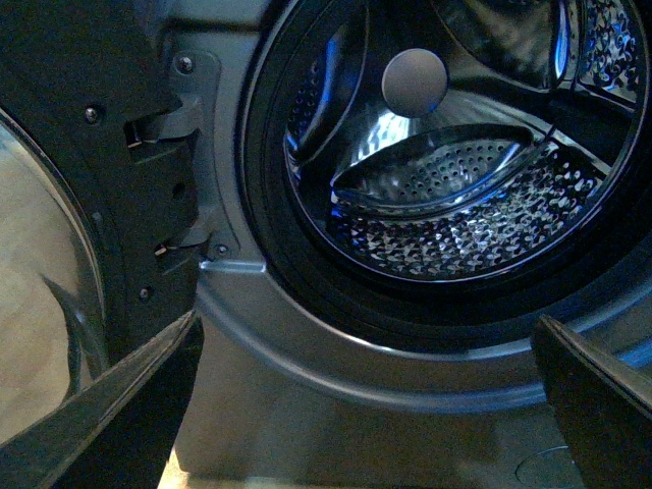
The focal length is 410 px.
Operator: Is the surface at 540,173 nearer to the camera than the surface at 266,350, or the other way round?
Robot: The surface at 266,350
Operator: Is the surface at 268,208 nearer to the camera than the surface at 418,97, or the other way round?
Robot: The surface at 268,208
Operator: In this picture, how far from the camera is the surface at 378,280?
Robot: 44.6 cm
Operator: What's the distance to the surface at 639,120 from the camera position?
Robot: 35.7 cm
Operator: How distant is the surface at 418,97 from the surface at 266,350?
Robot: 49.0 cm
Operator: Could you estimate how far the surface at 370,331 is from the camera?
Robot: 40.5 cm
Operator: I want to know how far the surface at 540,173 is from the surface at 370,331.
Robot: 48.7 cm
